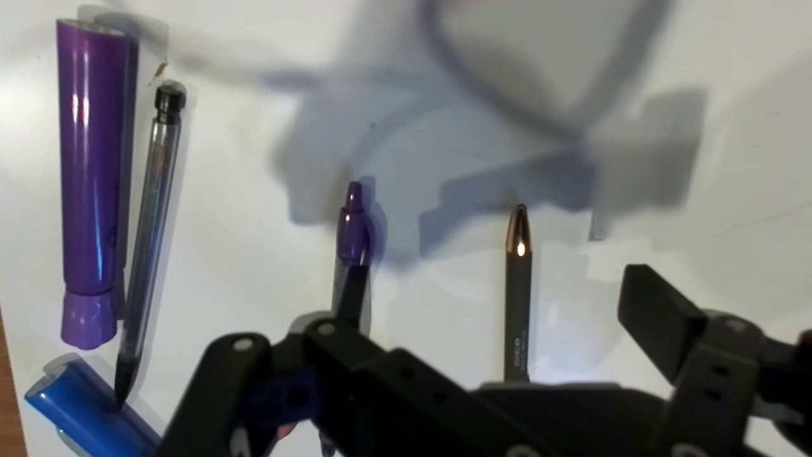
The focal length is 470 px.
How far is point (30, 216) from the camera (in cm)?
17.7
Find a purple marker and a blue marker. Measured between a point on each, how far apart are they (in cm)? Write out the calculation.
Purple marker: pixel (94, 165), depth ≈ 15.9 cm
Blue marker: pixel (89, 406), depth ≈ 20.3 cm
Gap in the image plane ≈ 10.4 cm
Depth gap = 20.3 - 15.9 = 4.4 cm
Distance = √(gap in the image plane² + depth gap²) = √(10.4² + 4.4²) = 11.3 cm
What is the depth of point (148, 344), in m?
0.207
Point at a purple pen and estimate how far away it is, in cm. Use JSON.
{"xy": [353, 234], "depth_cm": 18.6}
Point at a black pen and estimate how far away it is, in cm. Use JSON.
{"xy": [519, 298], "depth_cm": 20.8}
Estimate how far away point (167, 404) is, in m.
0.221
